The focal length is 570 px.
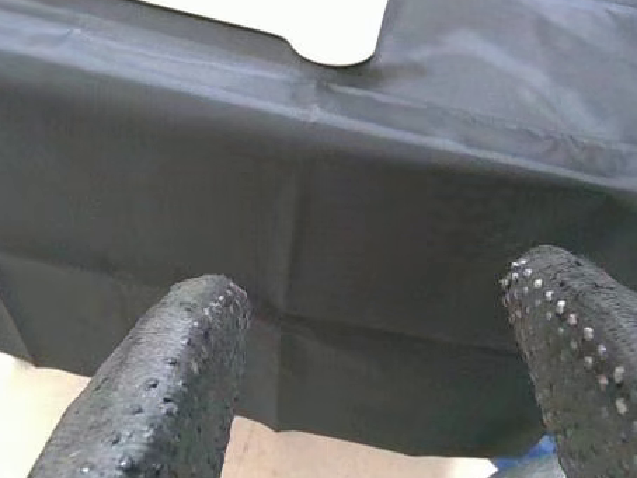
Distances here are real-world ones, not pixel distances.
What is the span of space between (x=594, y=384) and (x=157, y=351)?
2.21 inches

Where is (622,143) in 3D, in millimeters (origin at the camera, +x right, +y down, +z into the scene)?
(168, -53, 309)

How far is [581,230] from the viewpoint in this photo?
0.31 metres

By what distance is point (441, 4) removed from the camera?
387 mm

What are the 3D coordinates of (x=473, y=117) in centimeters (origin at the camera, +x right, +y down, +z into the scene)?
(8.7, -6.8, 31.7)

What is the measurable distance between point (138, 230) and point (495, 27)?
283mm

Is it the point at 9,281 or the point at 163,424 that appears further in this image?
the point at 9,281

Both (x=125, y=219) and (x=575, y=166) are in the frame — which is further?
(x=125, y=219)

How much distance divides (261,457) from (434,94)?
0.71 meters

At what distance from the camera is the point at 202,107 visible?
12.83 inches

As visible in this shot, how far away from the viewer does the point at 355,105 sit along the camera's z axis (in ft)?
1.04

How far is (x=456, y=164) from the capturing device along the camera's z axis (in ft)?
1.00

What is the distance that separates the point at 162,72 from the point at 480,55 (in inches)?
7.62

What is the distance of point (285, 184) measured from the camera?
33.9 cm

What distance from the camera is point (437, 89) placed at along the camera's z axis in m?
0.33

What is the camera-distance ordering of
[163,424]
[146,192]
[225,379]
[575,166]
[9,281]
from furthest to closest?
[9,281]
[146,192]
[575,166]
[225,379]
[163,424]

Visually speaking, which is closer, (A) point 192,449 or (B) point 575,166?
(A) point 192,449

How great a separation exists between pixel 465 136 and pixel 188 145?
0.523ft

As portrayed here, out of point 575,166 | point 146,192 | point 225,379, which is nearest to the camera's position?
point 225,379

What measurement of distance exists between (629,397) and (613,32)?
0.40 metres

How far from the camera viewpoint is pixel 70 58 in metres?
0.33

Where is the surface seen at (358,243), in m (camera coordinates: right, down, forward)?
(0.025, 0.003, 0.359)

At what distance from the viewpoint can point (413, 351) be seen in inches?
16.90
